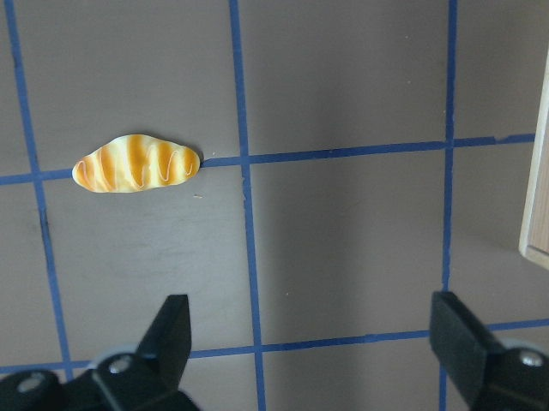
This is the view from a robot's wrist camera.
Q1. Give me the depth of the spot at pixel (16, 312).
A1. around 0.490 m

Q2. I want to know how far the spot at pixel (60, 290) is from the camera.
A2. around 0.487 m

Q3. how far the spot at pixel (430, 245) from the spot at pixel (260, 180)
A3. around 0.223 m

